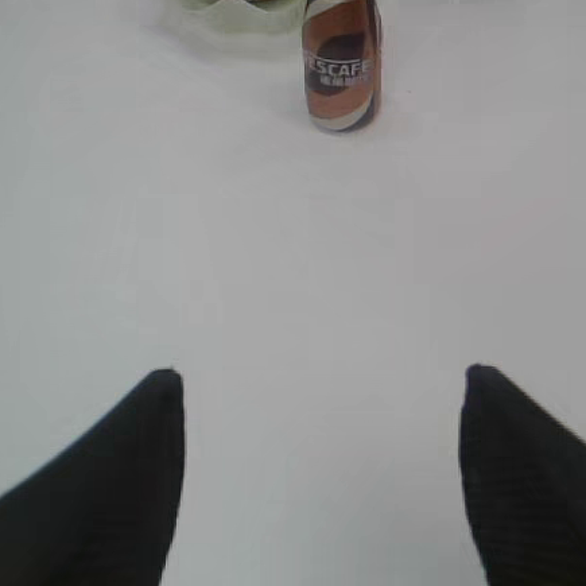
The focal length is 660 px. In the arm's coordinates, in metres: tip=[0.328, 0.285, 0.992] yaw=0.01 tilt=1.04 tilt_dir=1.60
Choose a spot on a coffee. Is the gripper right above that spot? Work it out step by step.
Coffee: at (341, 53)
Where the gripper would land: below the picture
Offset right in the picture: about 0.013 m
Offset up in the picture: about 0.331 m
Picture right, in the arm's axes = (cos(yaw), sin(yaw)) = (cos(0.01), sin(0.01)) = (1.000, 0.010)
Picture up, in the arm's axes = (-sin(yaw), cos(yaw)) = (-0.010, 1.000)
Move = offset right * picture right + offset up * picture up = 0.013 * (1.000, 0.010) + 0.331 * (-0.010, 1.000) = (0.010, 0.331) m
Target = tip + move = (0.328, 0.285) + (0.010, 0.331) = (0.338, 0.616) m
Length of the move = sqrt(0.010^2 + 0.331^2) = 0.331 m
Lined up (within 0.02 m)? 0.331 >= 0.02, so no
